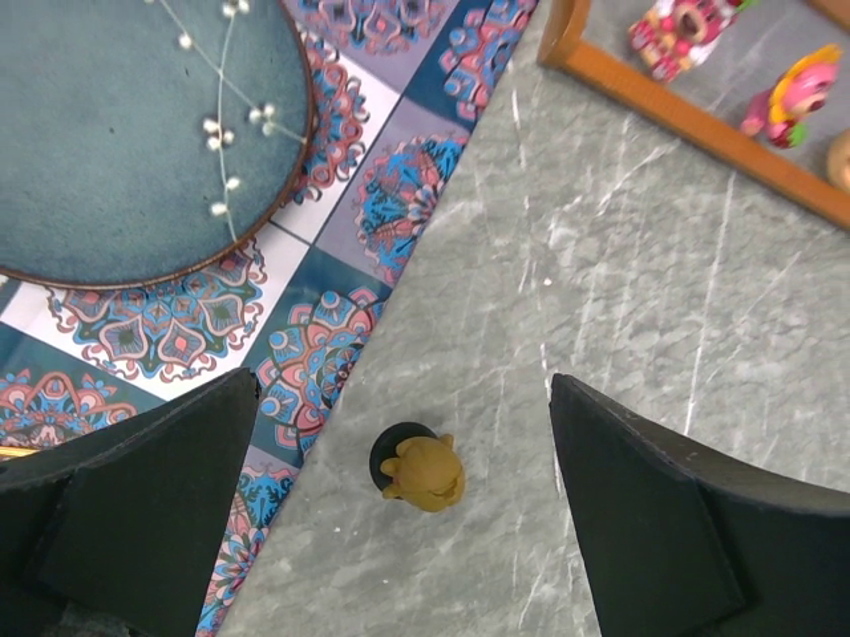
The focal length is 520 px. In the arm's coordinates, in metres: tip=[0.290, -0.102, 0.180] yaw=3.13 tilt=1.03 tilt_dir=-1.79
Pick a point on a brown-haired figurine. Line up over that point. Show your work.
Brown-haired figurine: at (415, 465)
Going straight down, the gripper lands at: (326, 382)
Error right in the image ≈ 0.043 m
Error up in the image ≈ -0.044 m
Image right, in the arm's axes = (cos(yaw), sin(yaw)) = (cos(3.13), sin(3.13)) = (-1.000, 0.012)
Image up, in the arm's axes = (-sin(yaw), cos(yaw)) = (-0.012, -1.000)
Move = error right * image right + error up * image up = 0.043 * (-1.000, 0.012) + (-0.044) * (-0.012, -1.000) = (-0.042, 0.045) m
Target = tip + move = (0.290, -0.102) + (-0.042, 0.045) = (0.248, -0.057) m
Length of the move = sqrt((-0.042)^2 + 0.045^2) = 0.062 m
Lined up to begin with (within 0.02 m)? 0.062 >= 0.02, so no
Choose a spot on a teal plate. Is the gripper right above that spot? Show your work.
Teal plate: at (128, 133)
Going straight down, the gripper lands at: (326, 382)
Error right in the image ≈ -0.112 m
Error up in the image ≈ 0.131 m
Image right, in the arm's axes = (cos(yaw), sin(yaw)) = (cos(3.13), sin(3.13)) = (-1.000, 0.012)
Image up, in the arm's axes = (-sin(yaw), cos(yaw)) = (-0.012, -1.000)
Move = error right * image right + error up * image up = -0.112 * (-1.000, 0.012) + 0.131 * (-0.012, -1.000) = (0.110, -0.132) m
Target = tip + move = (0.290, -0.102) + (0.110, -0.132) = (0.400, -0.234) m
Length of the move = sqrt(0.110^2 + (-0.132)^2) = 0.172 m
Lined up (within 0.02 m)? 0.172 >= 0.02, so no
